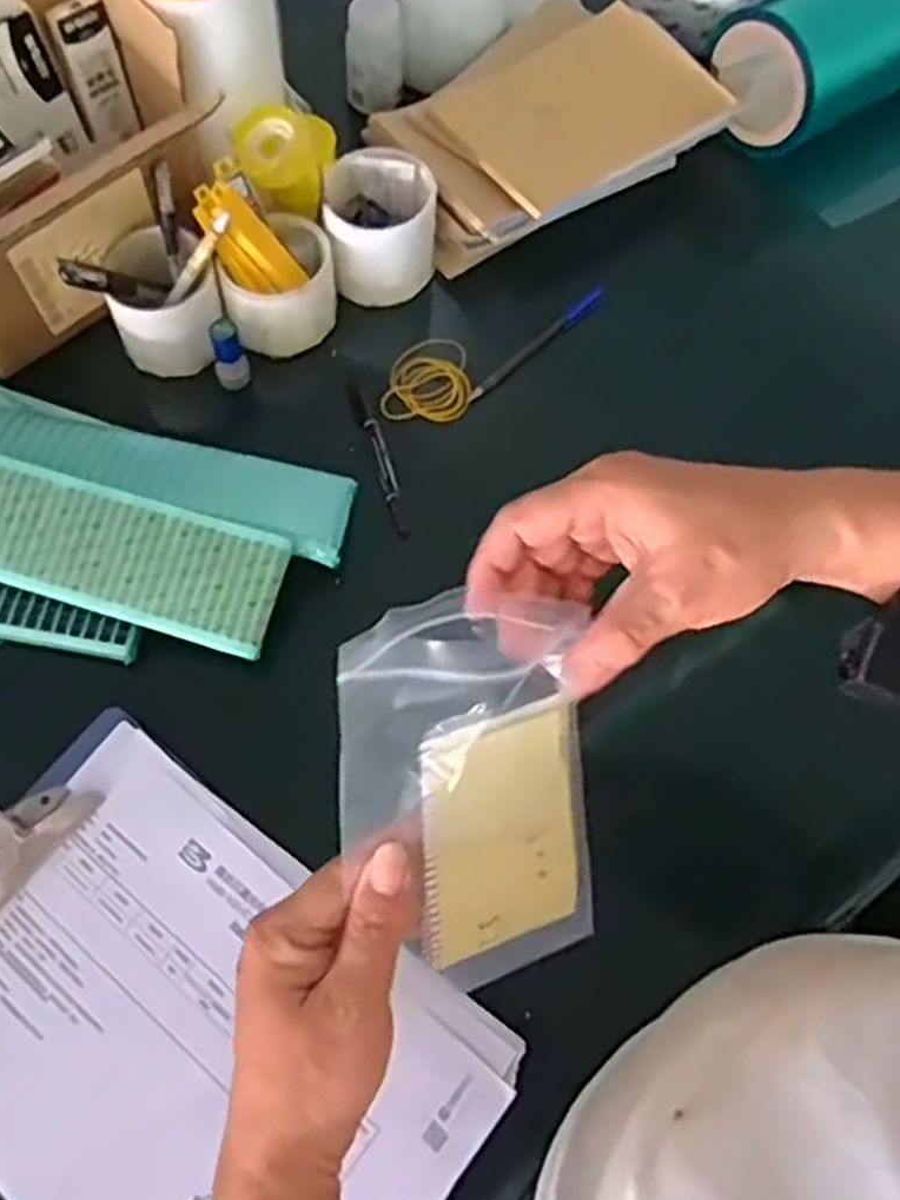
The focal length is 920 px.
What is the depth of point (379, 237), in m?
0.684
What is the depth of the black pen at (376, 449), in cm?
68.0
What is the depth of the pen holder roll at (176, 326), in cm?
71.0
